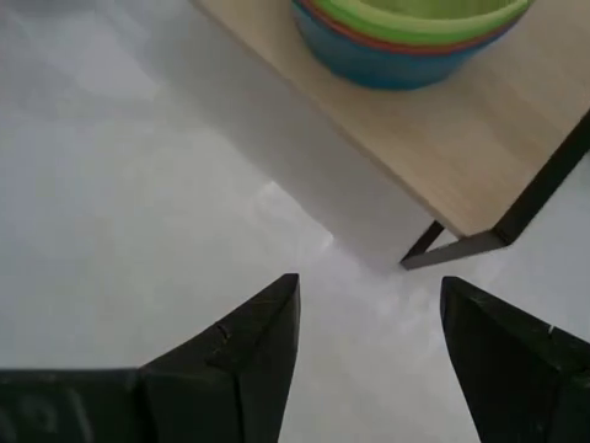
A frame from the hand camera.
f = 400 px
**Question:** How far away does the spot at pixel <502, 171> sit from the point where this was shot?
[1] 17 inches [2] 4 inches [3] 11 inches [4] 7 inches
**Answer:** 4

**Question:** How far away does the spot at pixel <472, 53> sit from the point where this was shot?
[1] 6 inches [2] 11 inches
**Answer:** 1

**Question:** How far away does the spot at pixel <284, 352> sit from the point where this was shot? Round it.
**Answer:** 3 inches.

**Question:** How far away does the spot at pixel <389, 394> sit from the point where this was shot?
[1] 6 inches [2] 12 inches
**Answer:** 2

**Question:** How far away does the spot at pixel <525, 261> sit from the point where this was shot?
[1] 12 inches [2] 25 inches [3] 3 inches [4] 6 inches
**Answer:** 1

